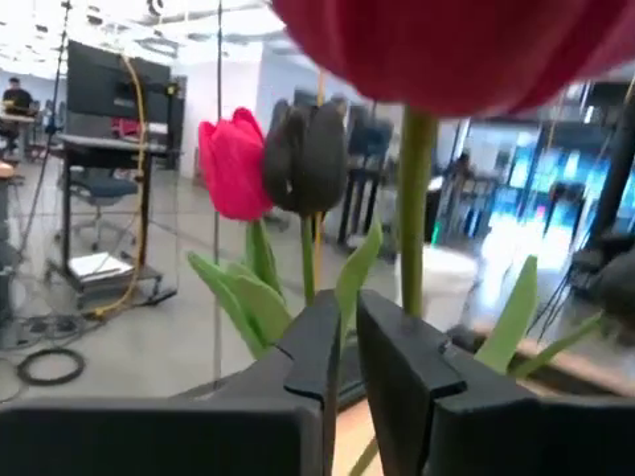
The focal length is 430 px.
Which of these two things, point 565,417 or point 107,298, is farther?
point 107,298

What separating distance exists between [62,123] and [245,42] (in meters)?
3.31

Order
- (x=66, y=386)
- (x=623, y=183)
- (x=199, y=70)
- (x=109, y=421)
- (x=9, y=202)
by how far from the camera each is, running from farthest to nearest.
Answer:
(x=199, y=70) → (x=9, y=202) → (x=66, y=386) → (x=623, y=183) → (x=109, y=421)

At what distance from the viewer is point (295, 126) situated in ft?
0.55

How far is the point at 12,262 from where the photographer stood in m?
2.17

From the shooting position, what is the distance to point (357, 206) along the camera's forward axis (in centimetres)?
493.1

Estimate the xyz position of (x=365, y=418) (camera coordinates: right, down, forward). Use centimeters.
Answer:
(6.1, 22.8, 54.0)

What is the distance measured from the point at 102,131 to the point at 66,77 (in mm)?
346

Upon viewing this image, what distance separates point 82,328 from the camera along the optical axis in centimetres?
243.3

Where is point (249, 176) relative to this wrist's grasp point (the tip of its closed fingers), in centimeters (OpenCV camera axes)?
(-3.6, -4.6, 7.0)

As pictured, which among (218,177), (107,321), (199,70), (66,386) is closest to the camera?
(218,177)

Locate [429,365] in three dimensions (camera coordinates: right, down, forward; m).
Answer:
(0.017, 0.020, 0.067)

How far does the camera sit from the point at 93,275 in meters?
2.76

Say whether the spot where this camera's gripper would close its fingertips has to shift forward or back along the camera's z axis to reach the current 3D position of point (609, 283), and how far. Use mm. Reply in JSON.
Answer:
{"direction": "forward", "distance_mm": 71}

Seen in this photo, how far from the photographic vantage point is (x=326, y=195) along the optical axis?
17.2cm

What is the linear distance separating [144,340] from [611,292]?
8.405 feet

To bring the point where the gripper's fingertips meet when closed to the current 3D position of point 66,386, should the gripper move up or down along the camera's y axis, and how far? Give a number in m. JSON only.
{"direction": "down", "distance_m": 0.663}

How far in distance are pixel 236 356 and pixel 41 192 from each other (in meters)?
2.01

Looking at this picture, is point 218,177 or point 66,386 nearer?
point 218,177

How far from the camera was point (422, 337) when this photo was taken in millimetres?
77

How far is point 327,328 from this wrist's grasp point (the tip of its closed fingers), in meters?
0.03

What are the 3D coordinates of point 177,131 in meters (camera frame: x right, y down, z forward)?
(-0.939, -0.716, 2.863)

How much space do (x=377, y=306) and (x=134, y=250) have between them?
3543 millimetres

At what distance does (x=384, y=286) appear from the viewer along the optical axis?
387.8cm

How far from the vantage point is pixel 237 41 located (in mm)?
5192

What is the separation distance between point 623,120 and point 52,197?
3445mm

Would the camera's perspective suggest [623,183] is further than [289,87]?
No
